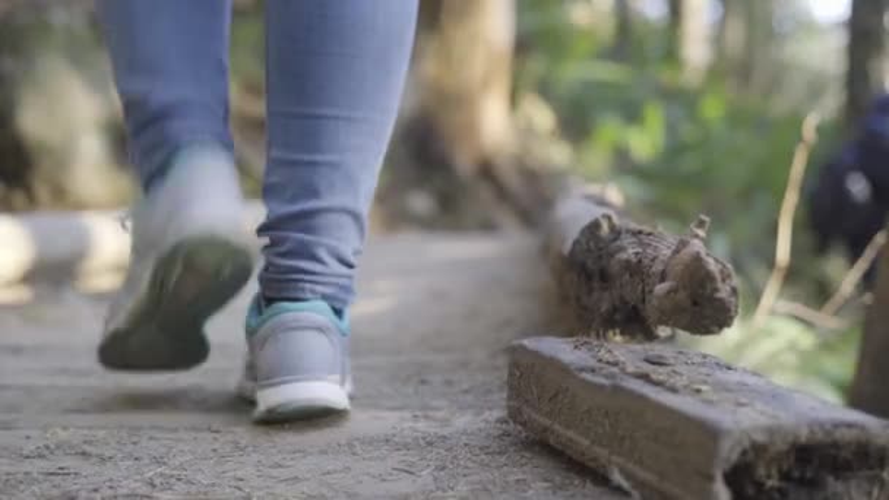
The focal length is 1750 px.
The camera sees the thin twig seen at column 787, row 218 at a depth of 6.8 ft.
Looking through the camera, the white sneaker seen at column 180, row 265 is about 4.2 ft away.
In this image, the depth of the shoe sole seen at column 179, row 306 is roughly 4.4 ft.
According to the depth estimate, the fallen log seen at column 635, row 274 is 4.3 ft from the camera.
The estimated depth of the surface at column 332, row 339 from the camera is 4.3 ft.
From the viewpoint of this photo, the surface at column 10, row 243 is 8.0 ft away.
